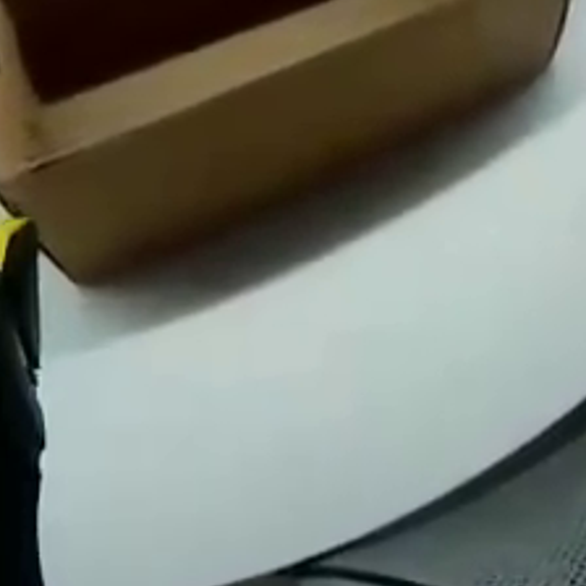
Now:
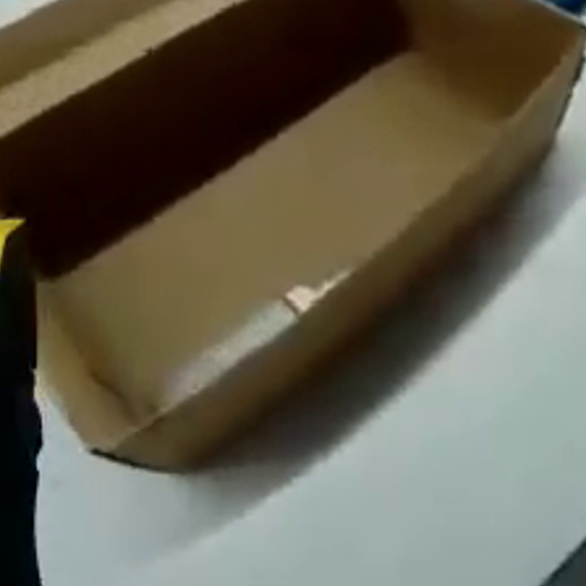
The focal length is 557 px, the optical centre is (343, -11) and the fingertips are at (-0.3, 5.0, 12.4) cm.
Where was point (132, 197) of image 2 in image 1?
[141, 41]
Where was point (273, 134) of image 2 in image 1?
[279, 16]
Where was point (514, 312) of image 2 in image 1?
[474, 202]
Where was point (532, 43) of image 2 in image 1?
out of view
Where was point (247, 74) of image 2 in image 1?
out of view
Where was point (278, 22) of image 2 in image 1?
out of view
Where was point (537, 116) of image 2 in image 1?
[510, 5]
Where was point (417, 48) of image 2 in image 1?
out of view
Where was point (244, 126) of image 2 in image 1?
[255, 1]
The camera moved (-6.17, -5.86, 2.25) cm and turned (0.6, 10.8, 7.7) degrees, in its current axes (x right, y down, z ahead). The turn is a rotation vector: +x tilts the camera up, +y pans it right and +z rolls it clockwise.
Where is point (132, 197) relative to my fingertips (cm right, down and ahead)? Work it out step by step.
Match in image 1: (141, 41)
Lens distortion: too large to triangulate
Depth ≈ 27.8 cm
Right of the camera ≈ -11.7 cm
Down from the camera ≈ 11.5 cm
From the fingertips = (right, down, depth) - fingertips = (-11.7, 11.5, 27.8) - (-0.3, 5.0, 12.4) = (-11.4, 6.5, 15.4) cm
Is that point where the fingertips would close? no
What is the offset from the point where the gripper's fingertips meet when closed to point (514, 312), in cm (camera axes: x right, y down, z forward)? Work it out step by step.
Match in image 1: (474, 202)
Lens distortion: too large to triangulate
Depth ≈ 23.3 cm
Right of the camera ≈ 8.5 cm
Down from the camera ≈ 16.0 cm
From the fingertips = (right, down, depth) - fingertips = (8.5, 16.0, 23.3) - (-0.3, 5.0, 12.4) = (8.8, 11.0, 10.9) cm
Is that point where the fingertips would close? no
